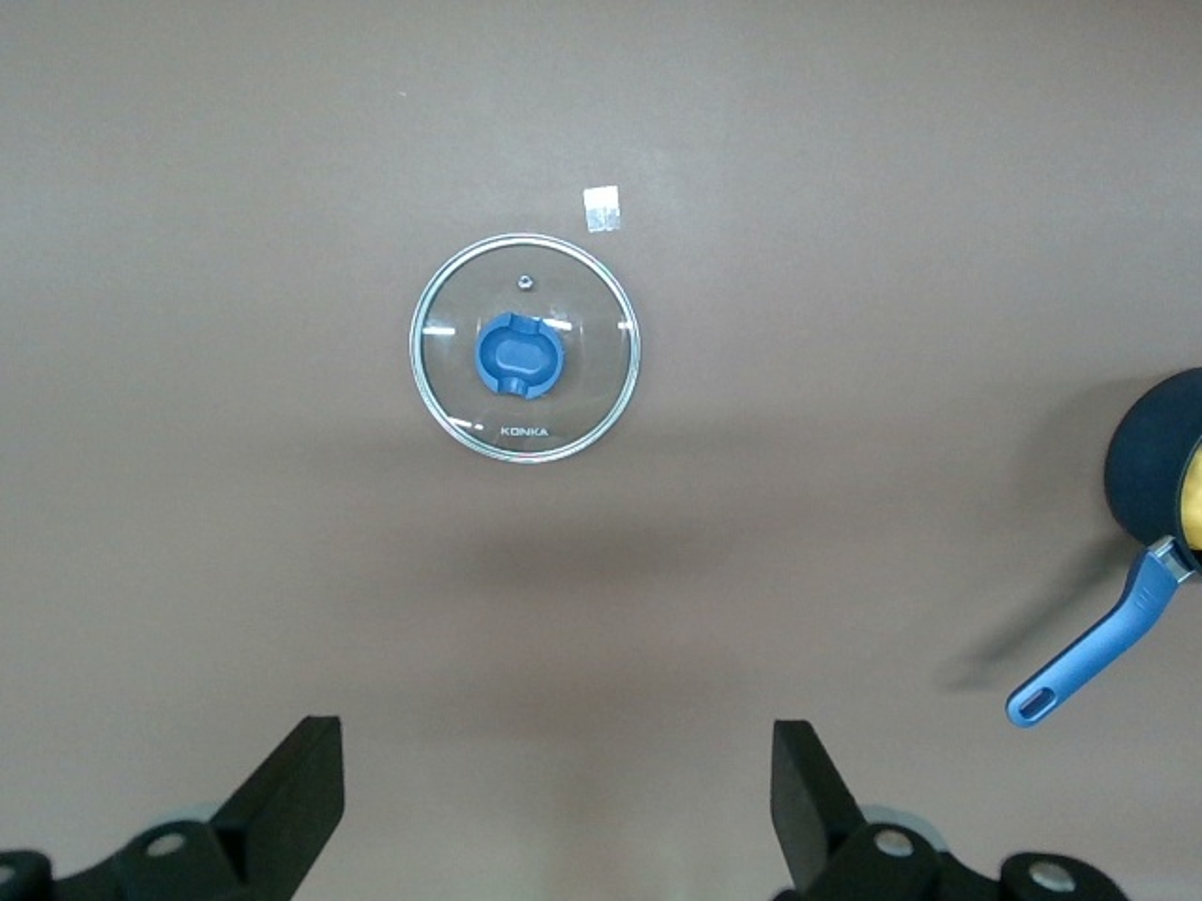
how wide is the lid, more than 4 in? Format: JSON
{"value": true}
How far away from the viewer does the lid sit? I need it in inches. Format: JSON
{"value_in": 20.4}
